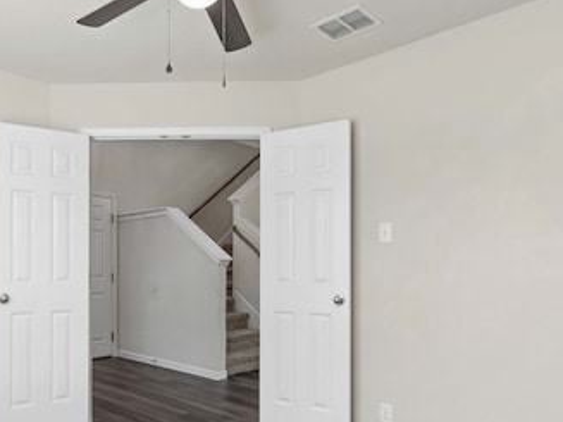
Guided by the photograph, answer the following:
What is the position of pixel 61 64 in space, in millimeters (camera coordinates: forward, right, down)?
(3216, -1463, -960)

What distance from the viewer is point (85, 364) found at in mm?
3256

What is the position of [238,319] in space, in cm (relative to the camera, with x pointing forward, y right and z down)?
(549, -50, 124)

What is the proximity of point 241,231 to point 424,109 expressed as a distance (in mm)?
3531

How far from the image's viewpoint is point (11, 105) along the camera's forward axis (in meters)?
3.29

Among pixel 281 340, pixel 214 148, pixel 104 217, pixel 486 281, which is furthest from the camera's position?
pixel 214 148

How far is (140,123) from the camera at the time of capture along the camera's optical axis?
3.58 metres

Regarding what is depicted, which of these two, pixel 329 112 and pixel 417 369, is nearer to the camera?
pixel 417 369

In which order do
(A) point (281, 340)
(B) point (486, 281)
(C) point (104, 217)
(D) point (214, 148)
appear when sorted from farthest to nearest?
(D) point (214, 148) > (C) point (104, 217) > (A) point (281, 340) > (B) point (486, 281)

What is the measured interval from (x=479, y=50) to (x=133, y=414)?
331cm

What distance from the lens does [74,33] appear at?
2.81 meters

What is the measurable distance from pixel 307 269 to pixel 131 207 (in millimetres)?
3580

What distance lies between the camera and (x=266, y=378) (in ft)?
11.2

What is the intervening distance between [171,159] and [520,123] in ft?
15.3

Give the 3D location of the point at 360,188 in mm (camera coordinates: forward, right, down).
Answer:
(3396, 491, -128)

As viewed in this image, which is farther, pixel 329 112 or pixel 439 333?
pixel 329 112

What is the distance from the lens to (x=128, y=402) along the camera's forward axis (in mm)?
3891

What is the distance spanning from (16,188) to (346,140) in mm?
2178

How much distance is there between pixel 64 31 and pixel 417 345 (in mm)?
2735

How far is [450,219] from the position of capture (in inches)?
118

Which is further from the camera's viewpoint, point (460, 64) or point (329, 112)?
point (329, 112)

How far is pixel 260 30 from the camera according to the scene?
2.95 m

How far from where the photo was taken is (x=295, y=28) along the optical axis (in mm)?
2957
